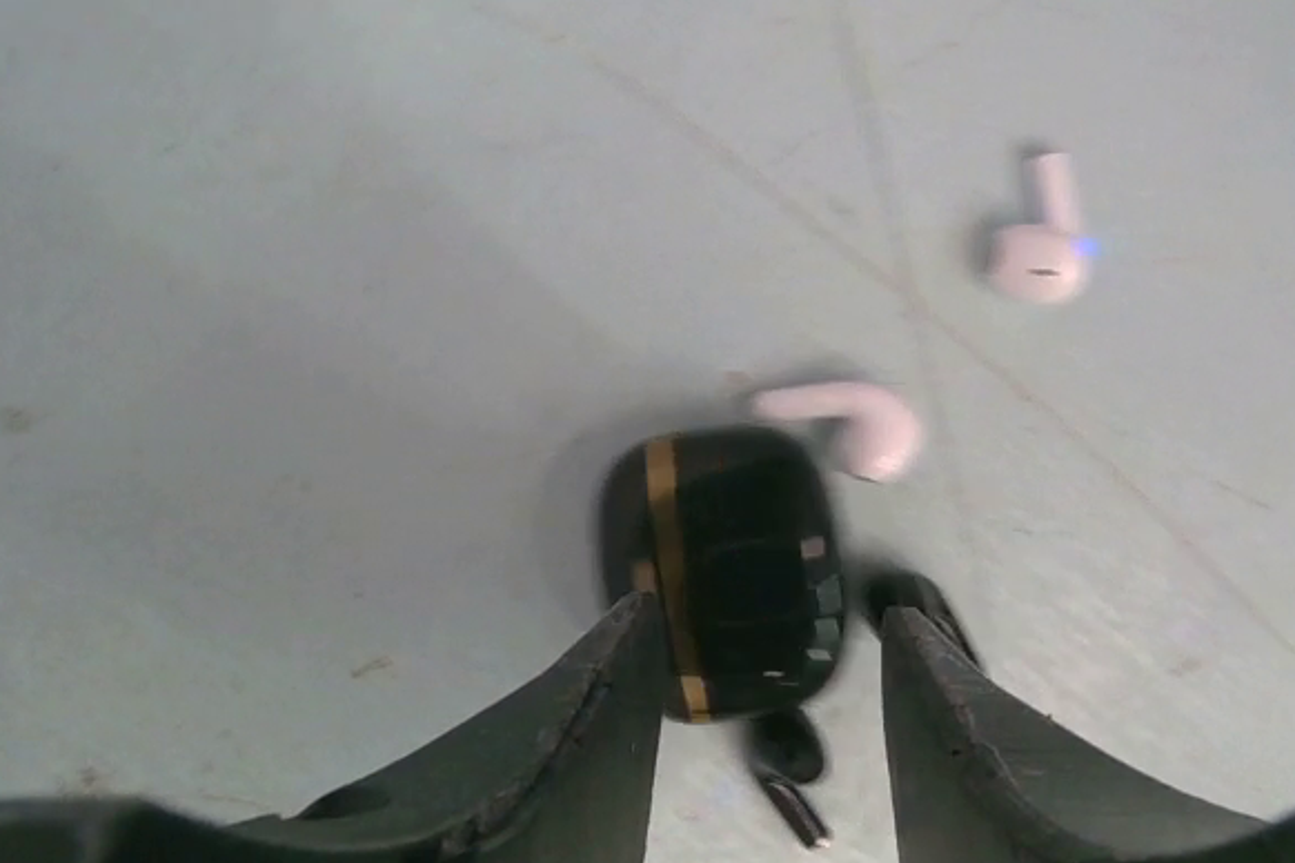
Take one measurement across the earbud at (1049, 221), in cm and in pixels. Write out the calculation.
Real size ≈ 3.1 cm
Edge pixels: (1033, 301), (1063, 153)
Apparent size = √((1063 - 1033)² + (301 - 153)²) = 151 px
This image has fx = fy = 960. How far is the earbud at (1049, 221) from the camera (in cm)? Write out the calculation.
Depth = focal length × real size / apparent size = 960 × 3.1 / 151 = 19.7 cm
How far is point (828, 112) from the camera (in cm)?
18.7
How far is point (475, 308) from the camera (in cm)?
18.1
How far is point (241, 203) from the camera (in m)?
0.175
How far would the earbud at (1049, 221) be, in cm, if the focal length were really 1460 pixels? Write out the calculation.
Depth = focal length × real size / apparent size = 1460 × 3.1 / 151 = 30.0 cm
